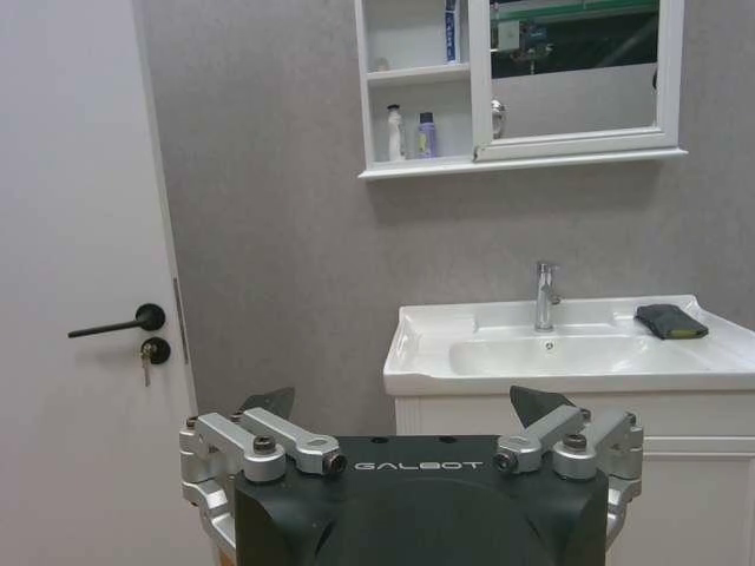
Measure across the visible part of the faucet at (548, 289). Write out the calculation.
True span ≈ 18.5 cm
Edges: (547, 332), (549, 262)
Span in the image = √((549 - 547)² + (332 - 262)²) = 70 px
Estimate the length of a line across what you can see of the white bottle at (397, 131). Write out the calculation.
True span ≈ 13.9 cm
Edges: (397, 105), (397, 160)
Span in the image = 160 - 105 = 55 px
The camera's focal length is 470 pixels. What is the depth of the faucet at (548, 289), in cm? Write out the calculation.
Distance = focal length × true span / span in the image = 470 × 18.5 / 70 = 124.2 cm
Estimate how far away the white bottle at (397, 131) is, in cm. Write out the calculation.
Distance = focal length × true span / span in the image = 470 × 13.9 / 55 = 118.8 cm
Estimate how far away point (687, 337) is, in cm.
105.5
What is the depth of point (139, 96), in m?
0.750
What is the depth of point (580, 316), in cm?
124.5
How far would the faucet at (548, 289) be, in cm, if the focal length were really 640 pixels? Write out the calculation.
Distance = focal length × true span / span in the image = 640 × 18.5 / 70 = 169.1 cm
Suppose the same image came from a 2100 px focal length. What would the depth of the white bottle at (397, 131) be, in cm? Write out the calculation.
Distance = focal length × true span / span in the image = 2100 × 13.9 / 55 = 530.7 cm
